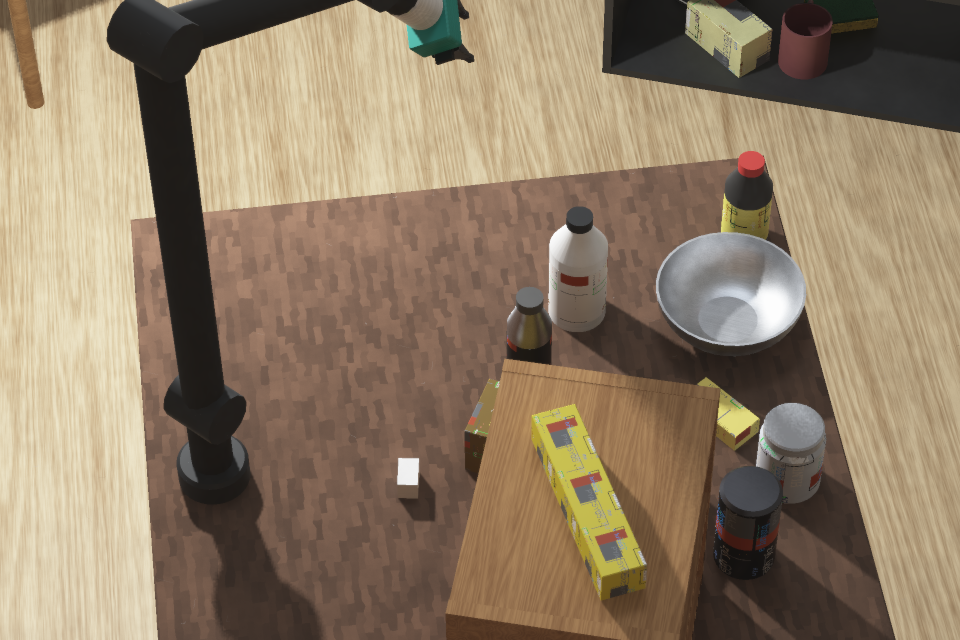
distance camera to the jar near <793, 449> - 2.9 m
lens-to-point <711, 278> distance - 3.2 m
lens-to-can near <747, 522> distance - 2.8 m
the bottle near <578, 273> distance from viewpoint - 3.1 m
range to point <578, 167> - 4.3 m
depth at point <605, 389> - 2.7 m
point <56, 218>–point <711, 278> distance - 1.4 m
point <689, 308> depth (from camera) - 3.2 m
